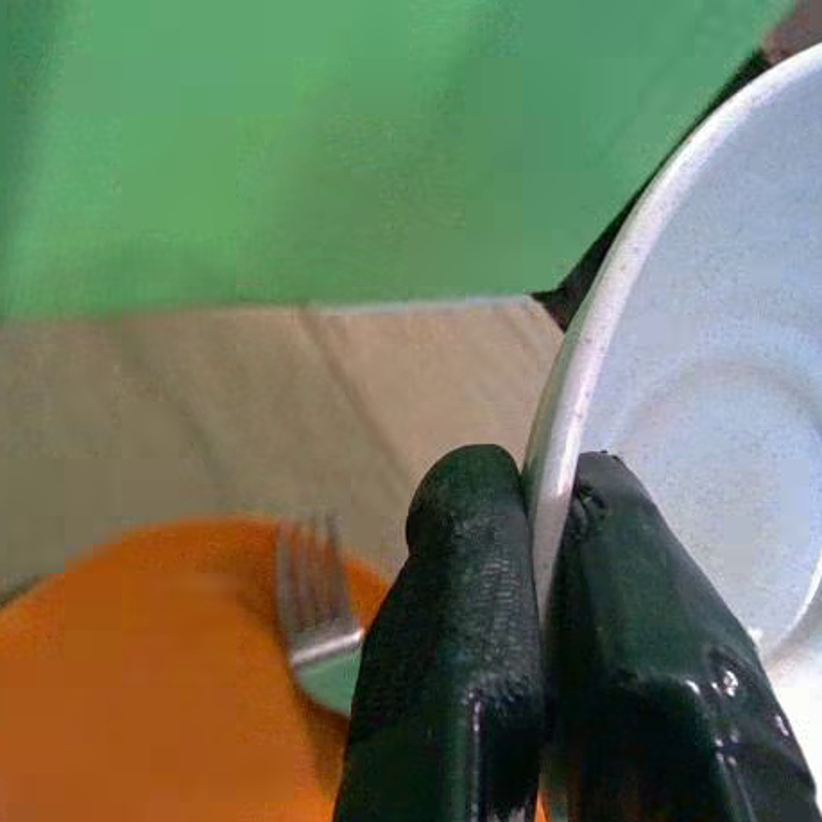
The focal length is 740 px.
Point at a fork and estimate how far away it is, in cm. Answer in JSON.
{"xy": [321, 600], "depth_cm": 26.0}
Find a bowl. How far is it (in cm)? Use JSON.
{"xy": [787, 450], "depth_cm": 14.5}
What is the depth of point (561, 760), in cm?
6.9
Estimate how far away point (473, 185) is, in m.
0.360
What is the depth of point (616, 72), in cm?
35.5
